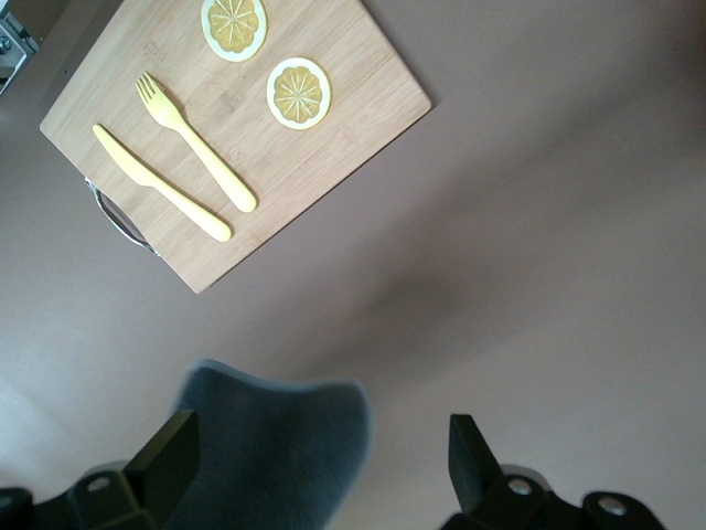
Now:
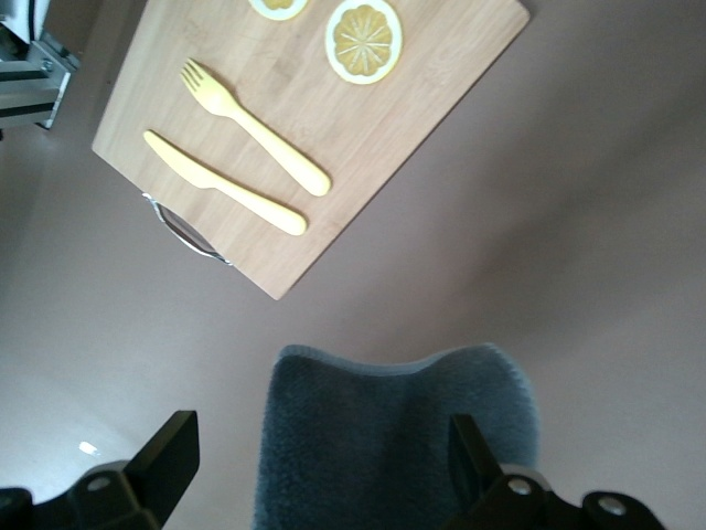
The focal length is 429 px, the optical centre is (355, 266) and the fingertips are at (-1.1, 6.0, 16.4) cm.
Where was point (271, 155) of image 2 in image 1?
[208, 169]
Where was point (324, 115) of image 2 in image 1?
[259, 146]
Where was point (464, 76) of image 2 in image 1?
[376, 140]
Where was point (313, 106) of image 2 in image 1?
[250, 136]
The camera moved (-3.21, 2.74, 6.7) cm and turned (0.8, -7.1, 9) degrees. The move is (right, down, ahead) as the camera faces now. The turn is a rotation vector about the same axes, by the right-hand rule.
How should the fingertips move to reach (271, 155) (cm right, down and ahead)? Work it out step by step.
In image 1: (208, 169)
Lens distortion: small
Without the rotation = (208, 169) rotated by (-0.8, 7.1, -9) degrees = (253, 198)
Parallax in y = 198 - 155 = 43 px
Pixels from centre = 198 - 266 = -68 px
Depth = (focal length * move down - pixels from centre * move ahead) / parallax = (429 * 2.74 - (-68) * 6.7) / 43 = (1175.46 - (-455.6)) / 43 = 1631.06 / 43 = 37.9 cm
Right of the camera = (x - centre x) * depth / focal length = (271 - 355) * 37.9 / 429 = -7.4 cm
Down from the camera = (y - centre y) * depth / focal length = (155 - 266) * 37.9 / 429 = -9.8 cm
Offset = (right, down, depth) - fingertips = (-7.4, -9.8, 37.9) - (-1.1, 6.0, 16.4) = (-6.3, -15.8, 21.5) cm
Is that point where the fingertips would close? no
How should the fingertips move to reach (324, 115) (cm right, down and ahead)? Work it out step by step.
In image 1: (259, 146)
Lens distortion: small
Without the rotation = (259, 146) rotated by (-0.8, 7.1, -9) degrees = (297, 167)
Parallax in y = 167 - 115 = 52 px
Pixels from centre = 167 - 266 = -99 px
Depth = (focal length * move down - pixels from centre * move ahead) / parallax = (429 * 2.74 - (-99) * 6.7) / 52 = (1175.46 - (-663.3)) / 52 = 1838.76 / 52 = 35.4 cm
Right of the camera = (x - centre x) * depth / focal length = (324 - 355) * 35.4 / 429 = -2.6 cm
Down from the camera = (y - centre y) * depth / focal length = (115 - 266) * 35.4 / 429 = -12.5 cm
Offset = (right, down, depth) - fingertips = (-2.6, -12.5, 35.4) - (-1.1, 6.0, 16.4) = (-1.5, -18.5, 19.0) cm
Is that point where the fingertips would close? no
